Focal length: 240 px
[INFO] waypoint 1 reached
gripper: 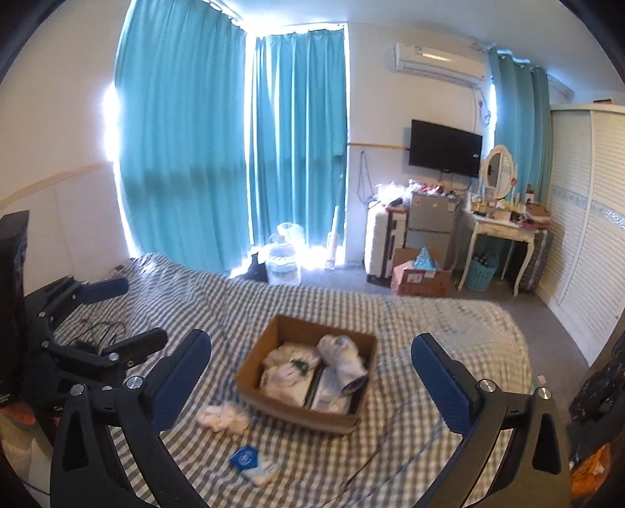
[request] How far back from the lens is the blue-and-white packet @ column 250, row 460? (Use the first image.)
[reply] It's about 29.1cm away.
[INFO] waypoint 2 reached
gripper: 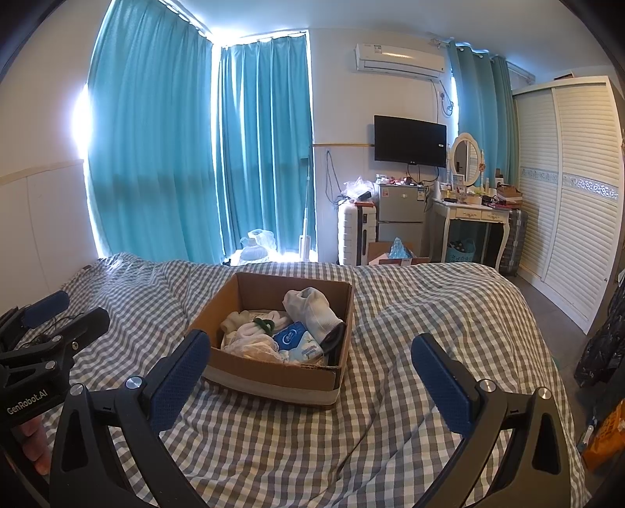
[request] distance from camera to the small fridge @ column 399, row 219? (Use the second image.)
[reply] The small fridge @ column 399, row 219 sits about 184.3cm away.
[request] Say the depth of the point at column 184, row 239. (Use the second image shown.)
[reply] I'd say 162.1cm.
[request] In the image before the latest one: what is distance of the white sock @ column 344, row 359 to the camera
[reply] It's 40.8cm away.
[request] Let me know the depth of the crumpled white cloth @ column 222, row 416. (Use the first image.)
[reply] About 35.8cm.
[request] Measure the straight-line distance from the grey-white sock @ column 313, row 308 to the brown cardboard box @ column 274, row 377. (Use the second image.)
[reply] About 12.3cm apart.
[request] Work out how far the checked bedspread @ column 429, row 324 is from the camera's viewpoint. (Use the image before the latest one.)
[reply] Somewhere near 59.4cm.
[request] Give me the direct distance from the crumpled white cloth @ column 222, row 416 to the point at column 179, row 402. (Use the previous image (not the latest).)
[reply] ~38.3cm
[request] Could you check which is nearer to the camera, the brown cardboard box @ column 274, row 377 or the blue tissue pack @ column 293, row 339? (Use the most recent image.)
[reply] The brown cardboard box, it seems.
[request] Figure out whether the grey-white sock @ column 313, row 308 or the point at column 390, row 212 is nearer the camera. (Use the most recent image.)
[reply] Going with the grey-white sock @ column 313, row 308.
